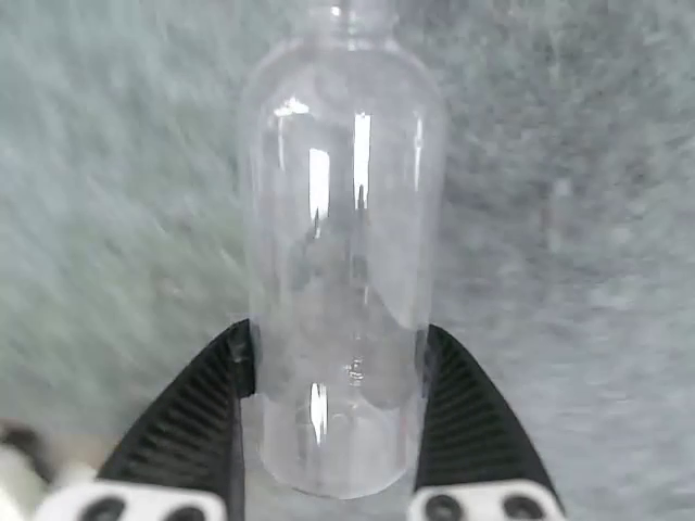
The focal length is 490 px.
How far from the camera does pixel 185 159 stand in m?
0.160

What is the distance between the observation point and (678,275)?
0.185m

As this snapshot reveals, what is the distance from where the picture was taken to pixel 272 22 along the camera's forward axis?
0.150 meters

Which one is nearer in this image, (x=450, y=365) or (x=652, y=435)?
(x=450, y=365)

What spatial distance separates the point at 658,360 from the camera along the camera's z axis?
0.196 m

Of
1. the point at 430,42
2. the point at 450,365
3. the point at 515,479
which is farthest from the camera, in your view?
the point at 430,42

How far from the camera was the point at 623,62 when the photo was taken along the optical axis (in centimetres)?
16.0

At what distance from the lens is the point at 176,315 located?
0.176 metres

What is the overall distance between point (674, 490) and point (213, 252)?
224 mm

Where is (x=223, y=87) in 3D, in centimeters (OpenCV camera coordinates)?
(-4.2, -5.5, 15.5)

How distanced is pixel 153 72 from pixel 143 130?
1.8cm

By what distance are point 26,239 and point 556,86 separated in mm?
183

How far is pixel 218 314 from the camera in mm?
176

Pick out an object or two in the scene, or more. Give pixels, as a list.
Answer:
- uncapped clear bottle (339, 251)

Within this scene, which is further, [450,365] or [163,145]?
[163,145]

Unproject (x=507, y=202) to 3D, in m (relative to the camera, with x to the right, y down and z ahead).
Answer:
(0.053, -0.021, 0.173)

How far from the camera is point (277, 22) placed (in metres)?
0.150

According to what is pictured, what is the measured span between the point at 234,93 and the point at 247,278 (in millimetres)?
62
